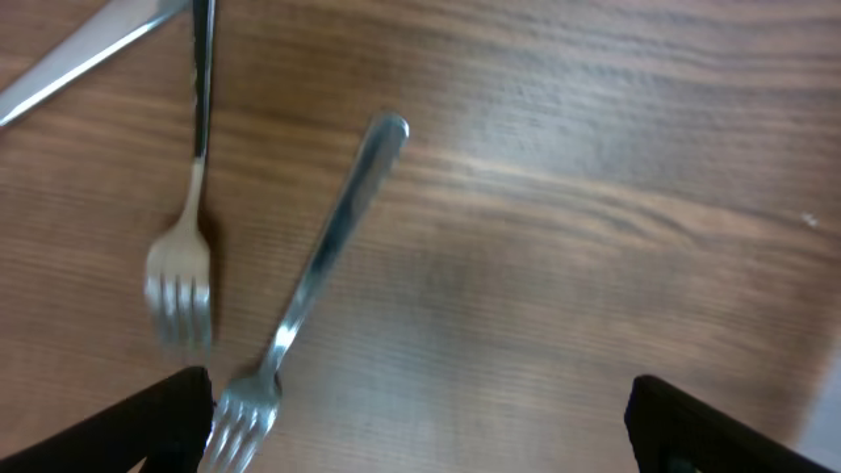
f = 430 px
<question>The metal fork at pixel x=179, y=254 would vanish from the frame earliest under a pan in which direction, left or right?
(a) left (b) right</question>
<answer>b</answer>
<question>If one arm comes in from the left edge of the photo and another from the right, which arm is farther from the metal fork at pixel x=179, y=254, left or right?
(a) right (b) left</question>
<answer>a</answer>
